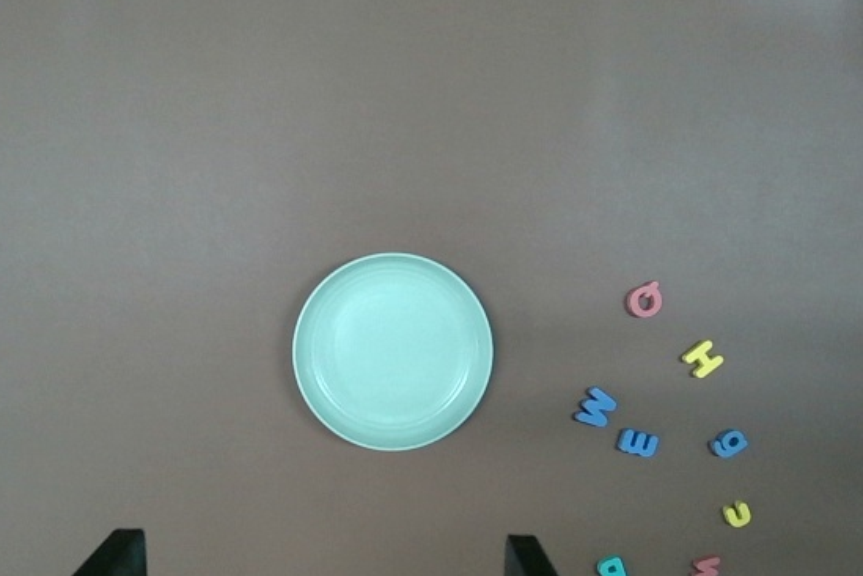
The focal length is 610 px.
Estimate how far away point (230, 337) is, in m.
0.629
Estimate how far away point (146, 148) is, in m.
0.605
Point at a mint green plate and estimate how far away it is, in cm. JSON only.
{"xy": [393, 339], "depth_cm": 62.4}
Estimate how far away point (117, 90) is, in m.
0.598
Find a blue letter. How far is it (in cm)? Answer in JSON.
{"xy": [599, 402], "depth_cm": 63.8}
